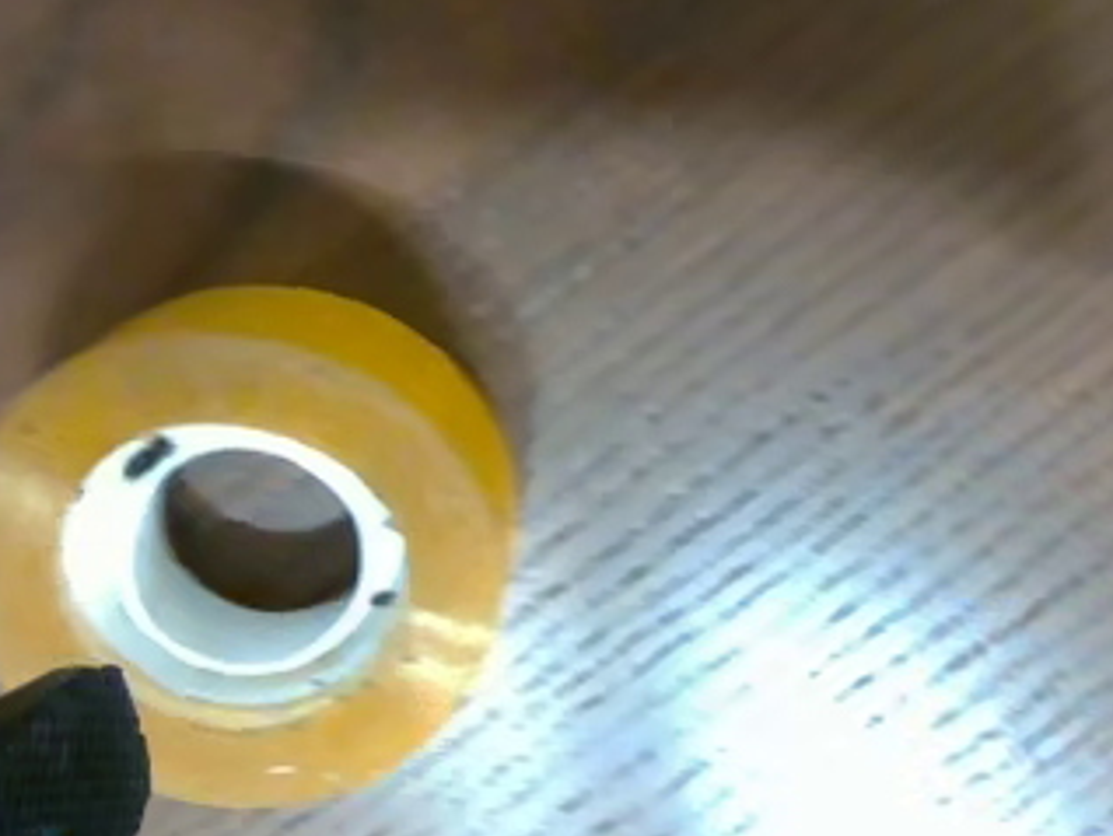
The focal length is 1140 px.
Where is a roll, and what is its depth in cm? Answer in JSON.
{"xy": [295, 694], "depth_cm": 12.3}
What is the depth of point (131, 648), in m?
0.121
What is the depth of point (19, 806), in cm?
7.8
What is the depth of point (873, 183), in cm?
12.6
